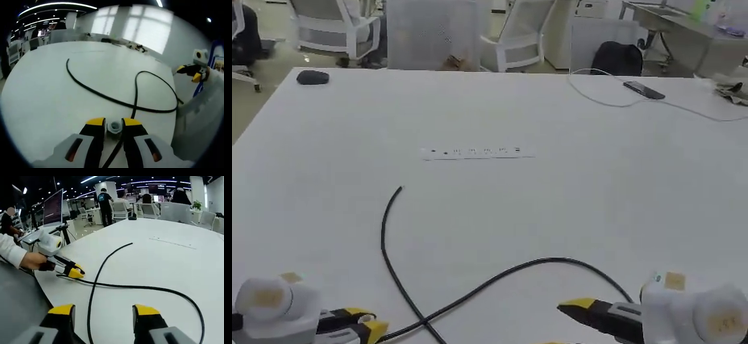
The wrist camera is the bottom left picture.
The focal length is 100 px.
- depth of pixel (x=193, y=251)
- 16 in.
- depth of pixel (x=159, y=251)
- 17 in.
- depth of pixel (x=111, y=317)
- 9 in.
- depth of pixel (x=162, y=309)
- 8 in.
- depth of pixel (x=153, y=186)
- 94 in.
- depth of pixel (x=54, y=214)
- 23 in.
